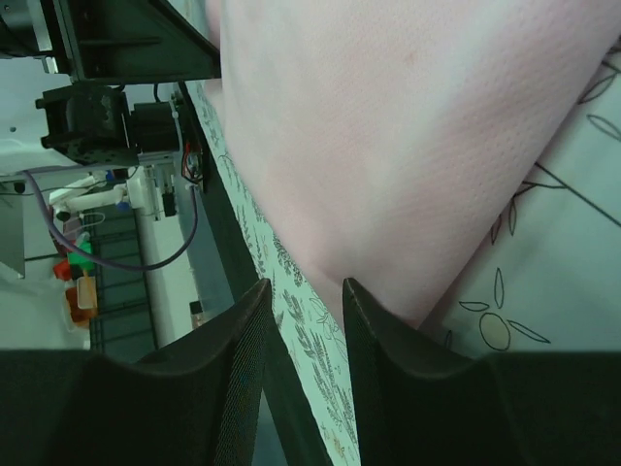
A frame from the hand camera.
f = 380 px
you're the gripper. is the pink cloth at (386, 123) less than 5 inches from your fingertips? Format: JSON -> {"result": true}
